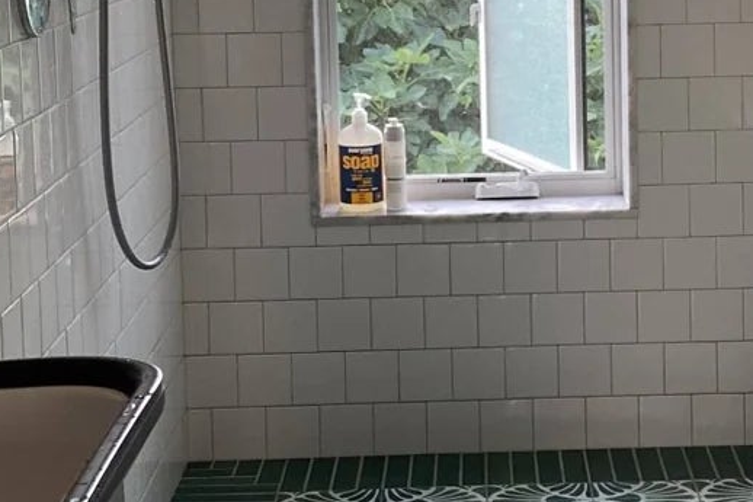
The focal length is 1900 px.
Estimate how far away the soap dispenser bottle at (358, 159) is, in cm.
450.0
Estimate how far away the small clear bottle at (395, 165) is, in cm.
453.5
